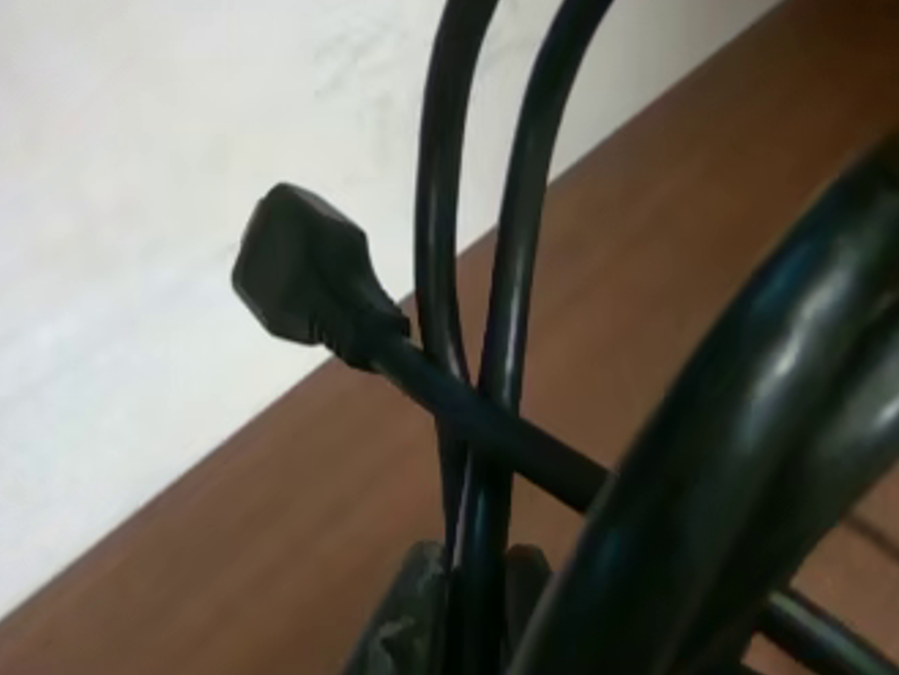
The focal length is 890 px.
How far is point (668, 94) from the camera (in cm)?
80.6
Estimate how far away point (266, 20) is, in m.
0.510
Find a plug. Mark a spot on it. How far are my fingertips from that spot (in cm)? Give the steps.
Where the fingertips would meet: at (481, 592), depth ≈ 9.5 cm
Plug: at (310, 288), depth ≈ 12.0 cm
Ahead = object depth − fingertip depth = 12.0 − 9.5 = 2.5 cm
Right of the fingertips ≈ -2.3 cm
Down from the fingertips ≈ -3.2 cm
Total distance = √(ahead² + right² + down²) = √(2.5² + (-2.3)² + (-3.2)²) = 4.7 cm
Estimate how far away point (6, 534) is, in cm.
51.7
